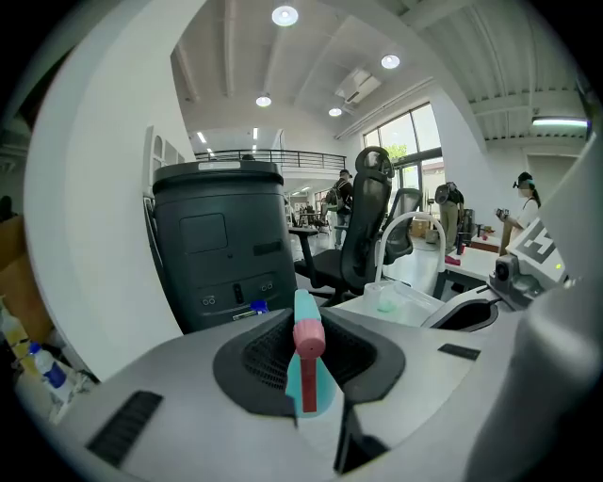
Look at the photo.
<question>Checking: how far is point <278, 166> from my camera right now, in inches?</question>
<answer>18.9 in.</answer>
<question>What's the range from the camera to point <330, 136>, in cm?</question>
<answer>500.7 cm.</answer>
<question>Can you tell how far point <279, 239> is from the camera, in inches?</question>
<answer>22.3 in.</answer>
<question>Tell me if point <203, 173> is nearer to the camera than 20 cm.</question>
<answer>No.</answer>
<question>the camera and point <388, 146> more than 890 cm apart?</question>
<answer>No.</answer>
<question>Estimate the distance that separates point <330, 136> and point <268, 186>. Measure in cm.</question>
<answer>621.3 cm.</answer>
